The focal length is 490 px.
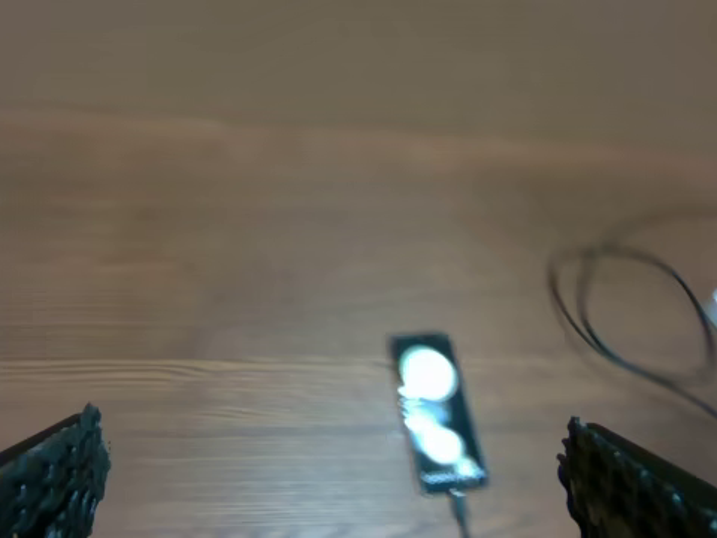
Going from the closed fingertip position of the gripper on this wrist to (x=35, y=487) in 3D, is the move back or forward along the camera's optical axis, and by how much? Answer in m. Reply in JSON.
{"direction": "back", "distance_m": 0.022}

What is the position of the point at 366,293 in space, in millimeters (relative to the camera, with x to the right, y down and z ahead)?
(9, 29, 573)

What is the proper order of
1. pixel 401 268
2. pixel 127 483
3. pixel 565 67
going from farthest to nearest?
pixel 565 67, pixel 401 268, pixel 127 483

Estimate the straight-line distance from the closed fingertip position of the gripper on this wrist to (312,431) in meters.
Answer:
0.404

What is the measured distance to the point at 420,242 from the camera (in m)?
0.626

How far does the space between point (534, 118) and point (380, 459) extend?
56.4cm

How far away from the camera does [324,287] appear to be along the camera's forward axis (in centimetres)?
56.8

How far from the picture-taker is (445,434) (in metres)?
0.495

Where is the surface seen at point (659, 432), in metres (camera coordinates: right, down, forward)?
(0.328, 0.179, 0.537)

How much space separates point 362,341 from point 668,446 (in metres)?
0.348

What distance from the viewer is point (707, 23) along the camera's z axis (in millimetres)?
652

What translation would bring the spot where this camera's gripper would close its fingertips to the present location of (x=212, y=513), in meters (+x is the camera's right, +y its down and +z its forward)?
(-0.125, 0.184, 0.329)

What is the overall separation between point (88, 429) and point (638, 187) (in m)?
0.832

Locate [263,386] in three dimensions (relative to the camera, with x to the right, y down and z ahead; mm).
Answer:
(-97, 120, 493)

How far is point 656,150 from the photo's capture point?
0.809 meters

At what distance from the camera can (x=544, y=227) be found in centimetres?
67.5

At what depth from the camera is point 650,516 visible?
0.074m

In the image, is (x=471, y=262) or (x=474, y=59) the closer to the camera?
(x=471, y=262)

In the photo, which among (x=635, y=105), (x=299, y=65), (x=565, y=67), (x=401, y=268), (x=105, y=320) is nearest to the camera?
(x=105, y=320)

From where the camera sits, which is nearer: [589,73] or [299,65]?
[299,65]

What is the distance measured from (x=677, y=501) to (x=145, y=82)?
72.1 cm

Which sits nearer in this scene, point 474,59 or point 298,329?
point 298,329

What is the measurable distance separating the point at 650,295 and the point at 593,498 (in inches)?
25.42

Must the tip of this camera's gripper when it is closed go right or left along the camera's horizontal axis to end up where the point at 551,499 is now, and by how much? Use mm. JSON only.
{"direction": "right", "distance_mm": 194}

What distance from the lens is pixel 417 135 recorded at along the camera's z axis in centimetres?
73.8

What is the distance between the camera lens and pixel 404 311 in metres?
0.568

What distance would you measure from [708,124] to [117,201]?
906mm
